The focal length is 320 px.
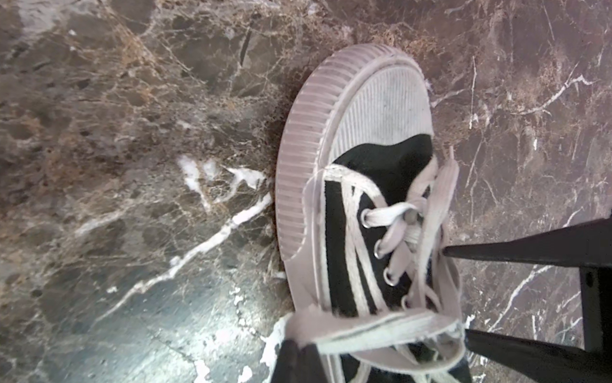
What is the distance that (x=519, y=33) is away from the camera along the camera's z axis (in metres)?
0.30

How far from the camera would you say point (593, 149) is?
0.46m

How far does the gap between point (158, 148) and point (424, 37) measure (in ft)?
0.63

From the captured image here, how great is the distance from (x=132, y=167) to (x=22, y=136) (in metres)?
0.04

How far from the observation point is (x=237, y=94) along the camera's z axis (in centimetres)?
15.5

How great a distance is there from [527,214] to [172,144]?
37.2cm

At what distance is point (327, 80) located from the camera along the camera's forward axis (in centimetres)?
15.1

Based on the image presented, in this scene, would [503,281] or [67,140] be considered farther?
[503,281]

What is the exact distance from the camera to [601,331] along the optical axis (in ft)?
0.56

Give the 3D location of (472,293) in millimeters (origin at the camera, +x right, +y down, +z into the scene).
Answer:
(154, 88, 310)

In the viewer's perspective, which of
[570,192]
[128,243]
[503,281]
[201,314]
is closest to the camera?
[128,243]

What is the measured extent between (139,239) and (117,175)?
0.03 meters

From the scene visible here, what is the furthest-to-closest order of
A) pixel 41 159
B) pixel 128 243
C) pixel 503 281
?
1. pixel 503 281
2. pixel 128 243
3. pixel 41 159

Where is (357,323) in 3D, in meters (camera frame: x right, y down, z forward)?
(0.017, 0.042, 0.113)

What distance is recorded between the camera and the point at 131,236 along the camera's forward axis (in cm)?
13.7

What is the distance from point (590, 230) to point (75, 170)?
21.4cm

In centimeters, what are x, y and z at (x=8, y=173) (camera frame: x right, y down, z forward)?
(-10.6, -0.6, 11.1)

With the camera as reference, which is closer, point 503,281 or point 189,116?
point 189,116

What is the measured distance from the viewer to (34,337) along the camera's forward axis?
0.12 m

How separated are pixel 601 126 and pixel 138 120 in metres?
0.59

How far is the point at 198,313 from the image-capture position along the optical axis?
0.521 ft

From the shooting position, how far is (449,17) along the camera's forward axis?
0.24m

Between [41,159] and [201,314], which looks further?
[201,314]
